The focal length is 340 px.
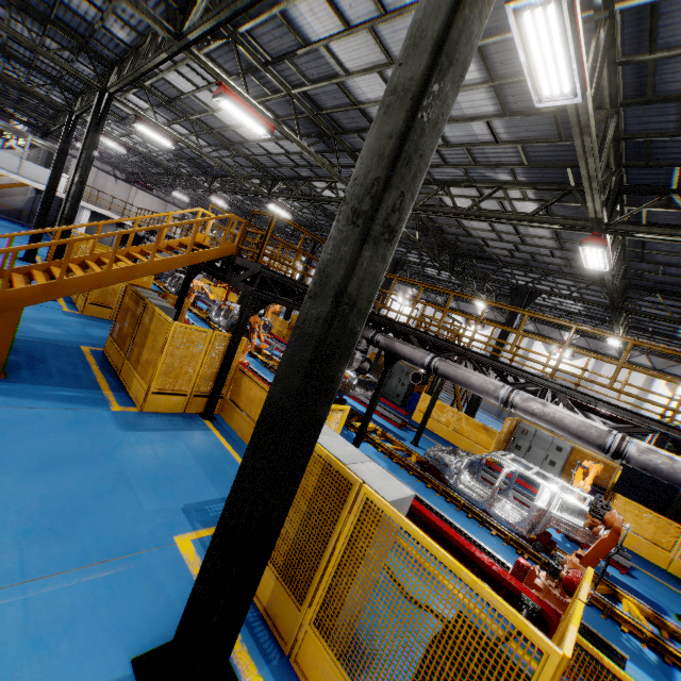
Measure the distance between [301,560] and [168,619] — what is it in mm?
1558

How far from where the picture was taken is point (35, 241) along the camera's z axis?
18.2 meters

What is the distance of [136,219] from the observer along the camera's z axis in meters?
9.54

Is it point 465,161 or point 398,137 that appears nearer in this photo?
point 398,137

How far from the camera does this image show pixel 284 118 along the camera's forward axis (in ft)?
37.5

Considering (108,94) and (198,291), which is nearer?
(108,94)

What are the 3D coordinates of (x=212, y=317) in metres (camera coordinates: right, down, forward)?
(-7.51, -1.34, 19.95)

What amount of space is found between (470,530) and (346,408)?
16.8ft

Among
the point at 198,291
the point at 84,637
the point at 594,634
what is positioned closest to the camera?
the point at 84,637

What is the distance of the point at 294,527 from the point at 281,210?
17.7 meters

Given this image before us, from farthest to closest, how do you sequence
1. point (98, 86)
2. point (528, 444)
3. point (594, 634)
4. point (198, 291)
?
point (198, 291) > point (528, 444) > point (98, 86) > point (594, 634)

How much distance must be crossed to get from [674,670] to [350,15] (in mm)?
13751

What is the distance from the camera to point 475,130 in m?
8.35

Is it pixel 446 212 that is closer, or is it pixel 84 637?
pixel 84 637

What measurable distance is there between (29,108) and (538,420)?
127 ft

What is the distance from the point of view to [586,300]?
14.6 meters

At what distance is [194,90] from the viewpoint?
12.1 m

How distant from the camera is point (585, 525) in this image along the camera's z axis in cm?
697

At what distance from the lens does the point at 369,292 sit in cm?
290

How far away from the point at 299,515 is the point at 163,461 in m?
3.61

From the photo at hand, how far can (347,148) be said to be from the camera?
11641 millimetres

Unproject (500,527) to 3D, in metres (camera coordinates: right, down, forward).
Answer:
(4.14, 4.83, 8.80)

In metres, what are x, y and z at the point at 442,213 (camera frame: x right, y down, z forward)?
(3.35, -4.19, 11.22)
